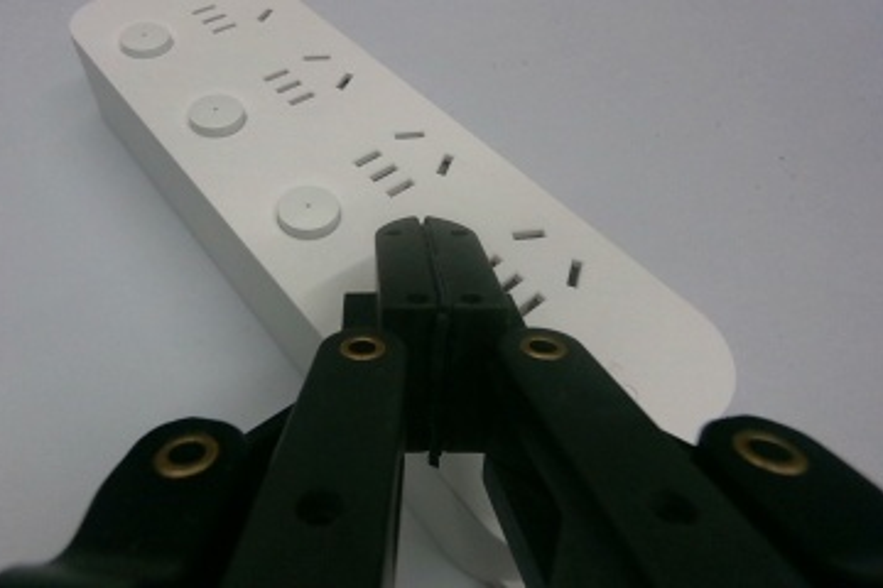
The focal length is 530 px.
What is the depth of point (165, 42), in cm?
15.3
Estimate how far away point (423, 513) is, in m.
0.102
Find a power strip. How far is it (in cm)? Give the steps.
Position in the image: (271, 148)
Opposite edges: (288, 353), (463, 129)
Span in pixels = √((463 - 288)² + (353 - 129)²) = 284 px
Physical span ≈ 7.5 cm
Distance = focal length · physical span / span in pixels = 530 · 7.5 / 284 = 14.0 cm
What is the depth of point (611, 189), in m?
0.178
